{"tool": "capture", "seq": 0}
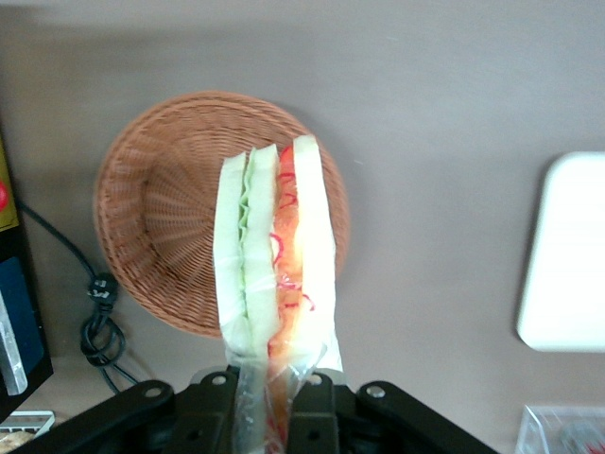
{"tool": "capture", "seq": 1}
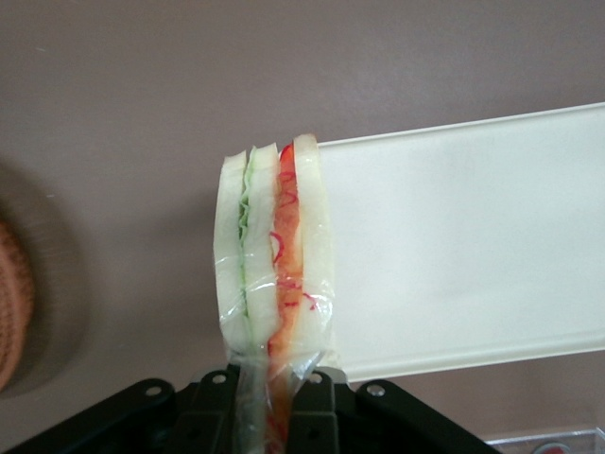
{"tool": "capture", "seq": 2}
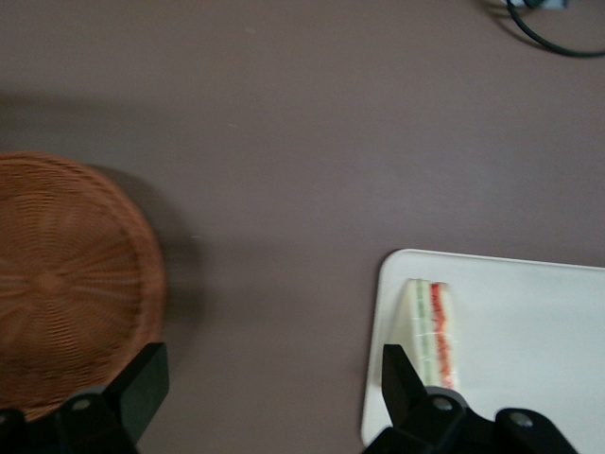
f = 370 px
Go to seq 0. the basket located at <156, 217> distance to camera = 0.46m.
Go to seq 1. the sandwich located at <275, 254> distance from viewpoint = 0.15m.
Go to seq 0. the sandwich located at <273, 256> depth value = 0.14m.
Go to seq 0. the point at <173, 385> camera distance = 0.55m.
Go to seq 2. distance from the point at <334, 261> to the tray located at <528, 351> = 0.27m.
